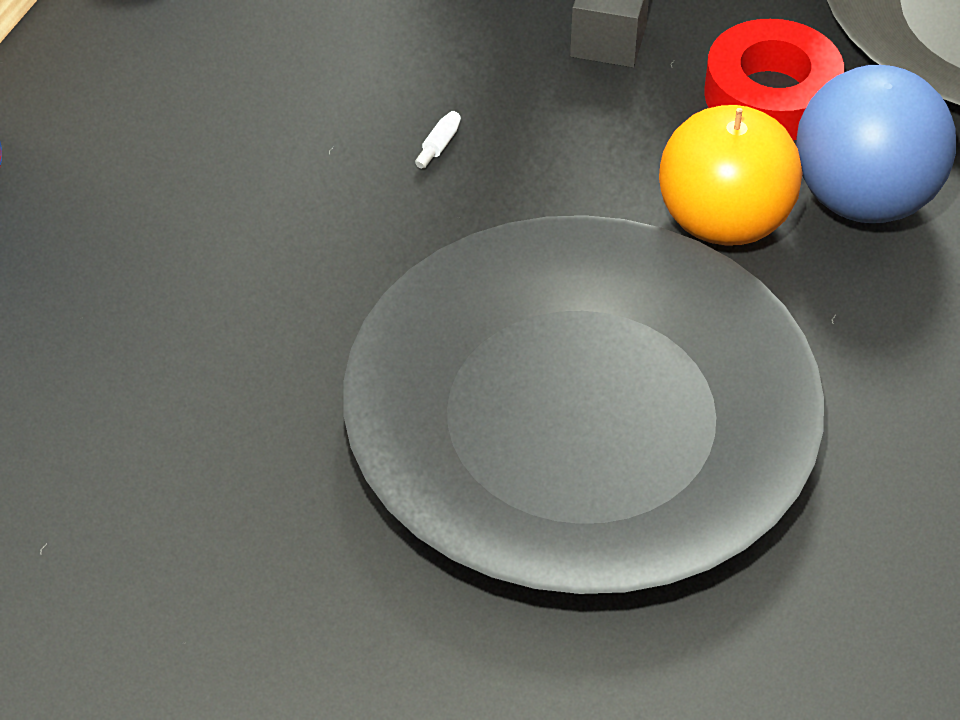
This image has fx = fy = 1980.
the plate @ (583, 404) range from camera: 31.1 in
the block @ (608, 30) distance from viewpoint: 35.7 in
the ball @ (876, 144) distance from viewpoint: 31.8 in
depth order the point at (835, 614) vs the point at (51, 239) - farther: The point at (51, 239)
